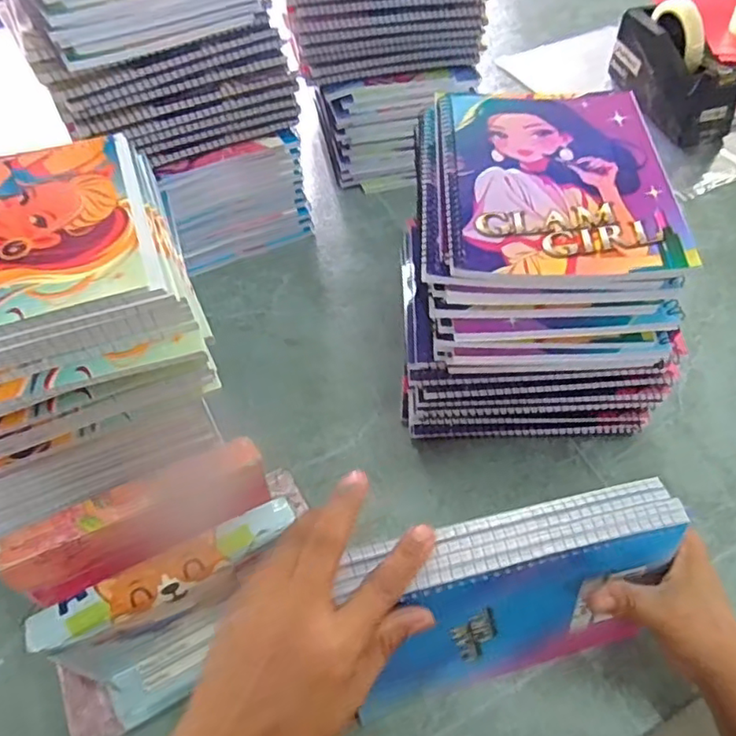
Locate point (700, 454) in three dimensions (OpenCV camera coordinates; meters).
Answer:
(0.290, 0.075, 0.493)

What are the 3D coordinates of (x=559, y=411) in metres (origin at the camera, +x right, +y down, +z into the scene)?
(0.155, 0.035, 0.469)

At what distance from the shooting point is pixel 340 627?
266 mm

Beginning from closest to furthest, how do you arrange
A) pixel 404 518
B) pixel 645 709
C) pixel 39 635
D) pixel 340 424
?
pixel 39 635, pixel 645 709, pixel 404 518, pixel 340 424

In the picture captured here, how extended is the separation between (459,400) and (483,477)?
0.079 metres

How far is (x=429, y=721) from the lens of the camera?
393 mm

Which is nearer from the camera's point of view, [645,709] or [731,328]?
[645,709]

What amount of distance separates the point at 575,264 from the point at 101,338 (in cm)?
27.0

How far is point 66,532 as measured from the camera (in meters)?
0.365

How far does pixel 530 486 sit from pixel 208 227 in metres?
0.408

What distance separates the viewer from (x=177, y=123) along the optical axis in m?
0.573

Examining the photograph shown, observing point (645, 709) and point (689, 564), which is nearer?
point (689, 564)

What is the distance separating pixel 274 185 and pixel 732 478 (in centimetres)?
51.8

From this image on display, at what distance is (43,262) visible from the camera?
342mm

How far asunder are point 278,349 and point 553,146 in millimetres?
314

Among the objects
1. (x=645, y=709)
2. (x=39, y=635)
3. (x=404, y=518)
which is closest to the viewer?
(x=39, y=635)

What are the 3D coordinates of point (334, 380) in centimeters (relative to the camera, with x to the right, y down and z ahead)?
(-2.9, 1.2, 57.0)

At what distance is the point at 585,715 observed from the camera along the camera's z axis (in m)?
0.380

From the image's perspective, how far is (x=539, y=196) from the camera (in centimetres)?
38.7

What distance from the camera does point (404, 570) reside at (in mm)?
293

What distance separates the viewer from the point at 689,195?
704mm

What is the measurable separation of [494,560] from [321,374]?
30.6cm
